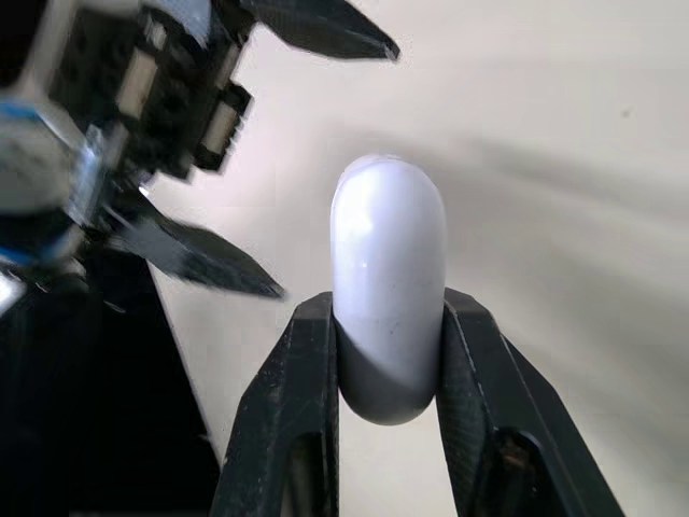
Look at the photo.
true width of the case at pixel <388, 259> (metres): 0.020
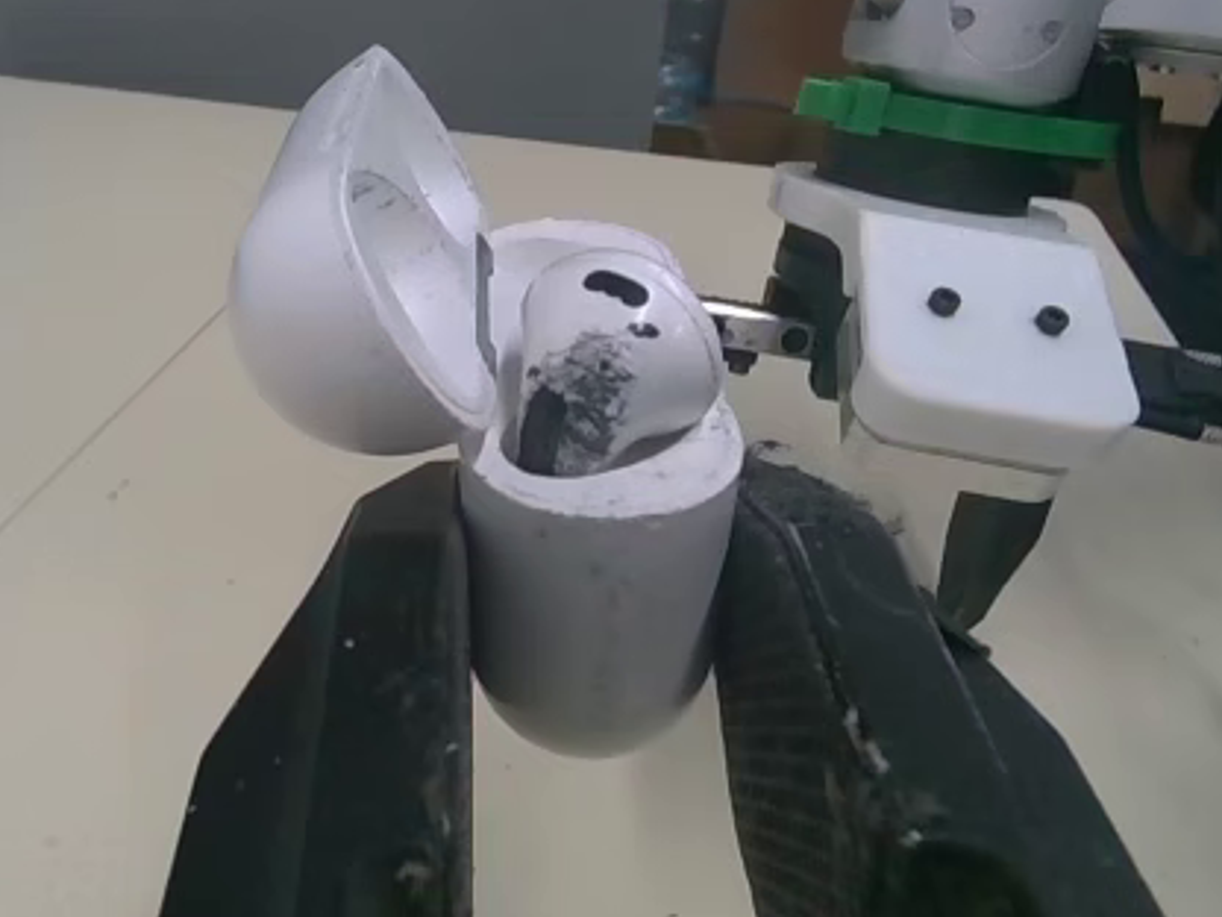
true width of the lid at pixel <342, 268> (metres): 0.018
